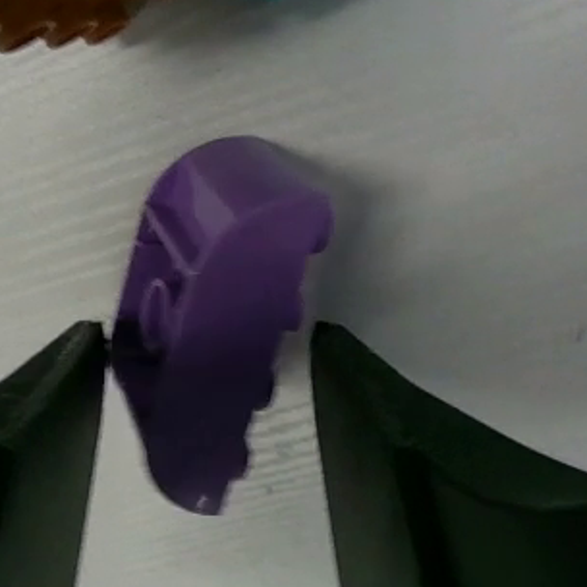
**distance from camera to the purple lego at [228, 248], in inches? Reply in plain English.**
The distance between the lens and the purple lego at [228, 248] is 4.5 in.

